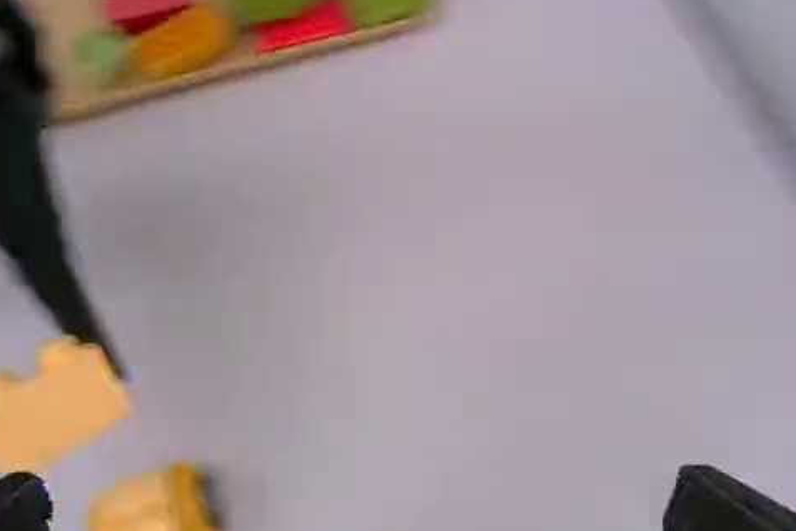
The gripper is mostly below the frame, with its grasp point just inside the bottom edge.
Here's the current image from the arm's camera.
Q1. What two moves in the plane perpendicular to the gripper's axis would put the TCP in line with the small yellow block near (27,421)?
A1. left 7.9 centimetres and down 2.7 centimetres

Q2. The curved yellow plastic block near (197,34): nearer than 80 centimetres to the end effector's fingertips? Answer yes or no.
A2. yes

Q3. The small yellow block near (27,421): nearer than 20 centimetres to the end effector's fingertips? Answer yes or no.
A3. yes

